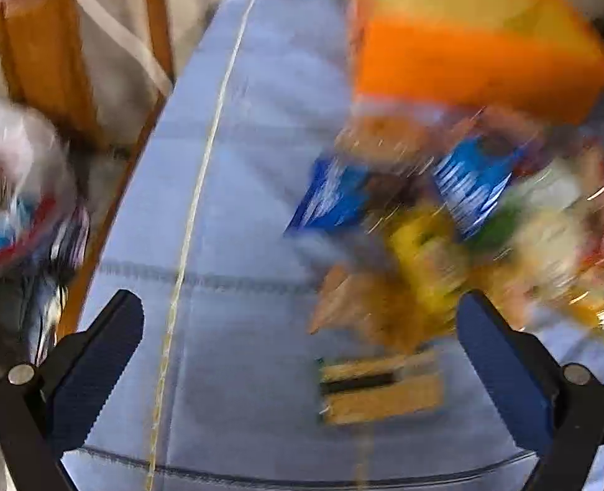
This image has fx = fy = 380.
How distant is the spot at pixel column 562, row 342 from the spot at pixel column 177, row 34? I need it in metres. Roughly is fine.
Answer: My estimate is 0.76 m.
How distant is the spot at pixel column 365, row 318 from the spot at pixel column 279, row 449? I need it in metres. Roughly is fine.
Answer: My estimate is 0.11 m.
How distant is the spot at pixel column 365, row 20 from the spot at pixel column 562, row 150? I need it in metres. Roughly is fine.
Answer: My estimate is 0.28 m.
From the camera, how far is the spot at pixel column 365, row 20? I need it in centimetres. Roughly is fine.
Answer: The camera is 33 cm from the spot at pixel column 365, row 20.
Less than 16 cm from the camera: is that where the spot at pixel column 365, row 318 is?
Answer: No.
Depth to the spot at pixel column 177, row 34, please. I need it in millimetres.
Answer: 617 mm.
